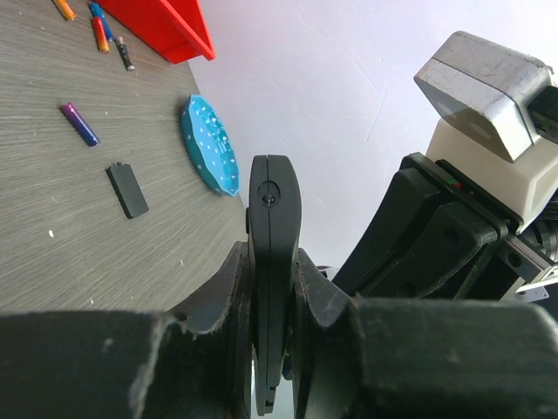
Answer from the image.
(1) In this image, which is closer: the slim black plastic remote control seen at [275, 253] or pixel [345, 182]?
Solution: The slim black plastic remote control seen at [275, 253].
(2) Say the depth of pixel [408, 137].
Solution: 74.7 cm.
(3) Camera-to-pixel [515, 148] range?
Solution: 12.5 cm.
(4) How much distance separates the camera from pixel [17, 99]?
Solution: 26.4 cm.
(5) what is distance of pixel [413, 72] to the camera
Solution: 71.1 cm.
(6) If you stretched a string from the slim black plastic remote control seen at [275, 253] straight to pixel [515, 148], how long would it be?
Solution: 10.1 cm.
